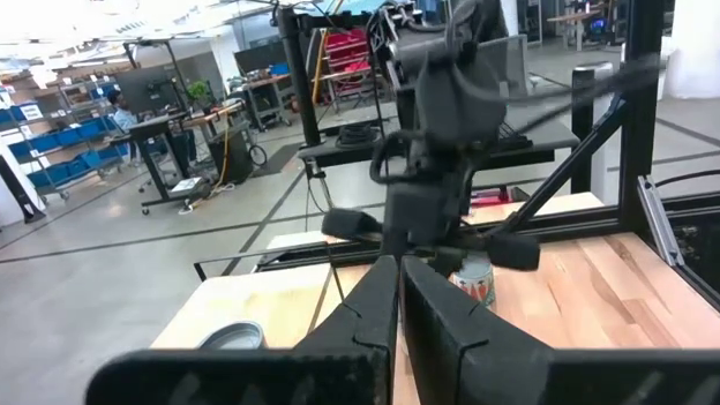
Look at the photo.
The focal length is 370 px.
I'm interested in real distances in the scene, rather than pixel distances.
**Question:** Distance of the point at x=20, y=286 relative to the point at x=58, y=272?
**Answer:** about 0.28 m

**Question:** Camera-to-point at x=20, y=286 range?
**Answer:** about 3.28 m

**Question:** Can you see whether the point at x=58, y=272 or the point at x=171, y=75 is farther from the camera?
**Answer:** the point at x=171, y=75

